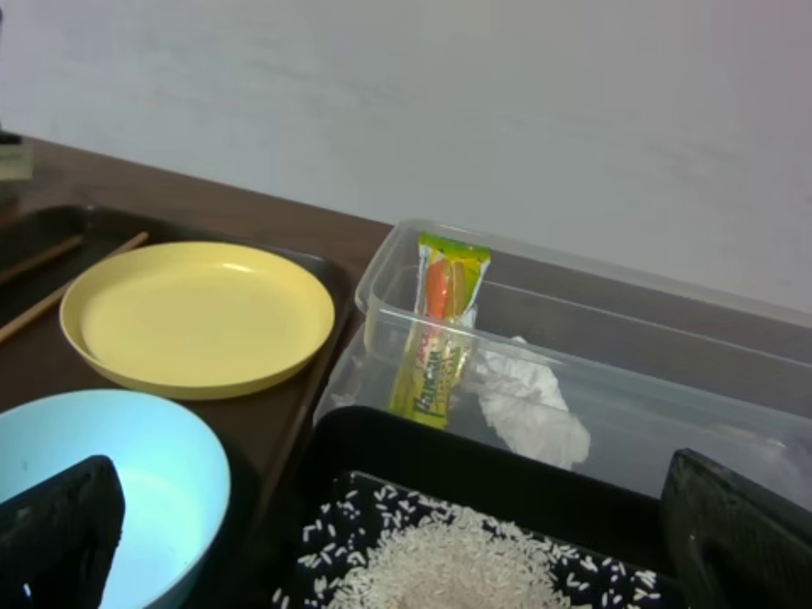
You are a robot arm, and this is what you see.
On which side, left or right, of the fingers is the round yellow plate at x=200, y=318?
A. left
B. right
A. left

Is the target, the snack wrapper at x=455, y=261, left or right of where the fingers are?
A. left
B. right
B. right

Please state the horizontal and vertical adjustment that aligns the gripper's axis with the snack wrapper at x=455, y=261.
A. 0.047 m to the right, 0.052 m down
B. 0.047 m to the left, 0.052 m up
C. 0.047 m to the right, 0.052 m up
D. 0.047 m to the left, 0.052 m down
A. 0.047 m to the right, 0.052 m down

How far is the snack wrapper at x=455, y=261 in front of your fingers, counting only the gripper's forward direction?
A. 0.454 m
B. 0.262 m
B. 0.262 m

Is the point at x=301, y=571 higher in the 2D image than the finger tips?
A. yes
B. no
B. no

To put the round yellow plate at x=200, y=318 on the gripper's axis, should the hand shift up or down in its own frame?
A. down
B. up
A. down

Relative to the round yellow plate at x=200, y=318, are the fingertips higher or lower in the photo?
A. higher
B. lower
B. lower

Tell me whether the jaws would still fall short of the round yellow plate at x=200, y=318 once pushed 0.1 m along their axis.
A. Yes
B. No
A. Yes

